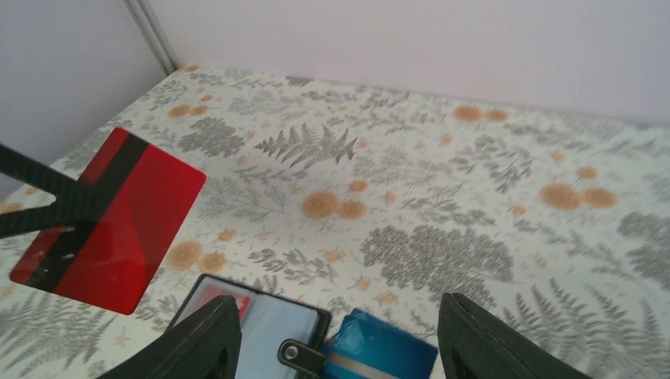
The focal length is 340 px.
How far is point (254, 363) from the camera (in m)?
0.299
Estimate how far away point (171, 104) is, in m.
0.636
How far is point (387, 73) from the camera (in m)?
0.555
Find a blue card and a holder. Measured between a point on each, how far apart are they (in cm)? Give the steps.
Blue card: at (379, 351), depth: about 30.0 cm
Holder: at (269, 325), depth: about 31.8 cm
Gap in the image plane: about 10.3 cm
Depth gap = 31.8 - 30.0 = 1.8 cm
Total distance = sqrt(gap in the image plane^2 + depth gap^2) = sqrt(10.3^2 + 1.8^2) = 10.5 cm
